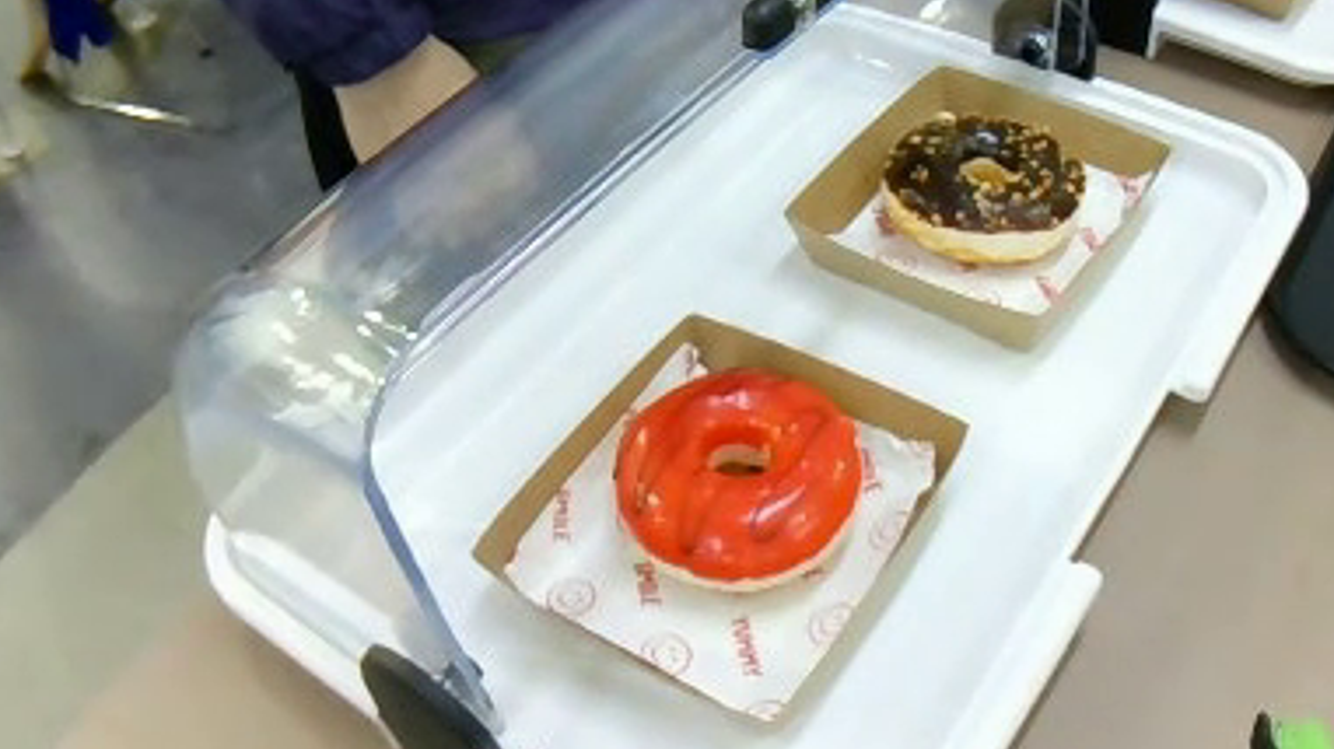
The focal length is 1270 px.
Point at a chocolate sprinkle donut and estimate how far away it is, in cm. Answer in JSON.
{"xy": [964, 173], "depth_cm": 57.8}
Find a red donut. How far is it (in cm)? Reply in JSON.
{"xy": [740, 470], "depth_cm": 46.7}
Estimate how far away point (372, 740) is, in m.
0.435
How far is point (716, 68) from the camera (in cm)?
37.7
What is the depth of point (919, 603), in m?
0.460
